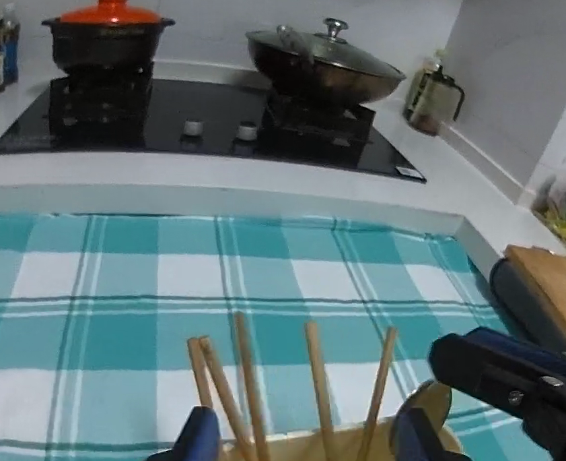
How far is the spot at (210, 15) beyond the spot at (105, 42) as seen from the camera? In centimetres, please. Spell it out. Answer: thirty-one centimetres
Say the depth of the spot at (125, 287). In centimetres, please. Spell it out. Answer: forty-four centimetres
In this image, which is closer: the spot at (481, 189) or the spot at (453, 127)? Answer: the spot at (481, 189)
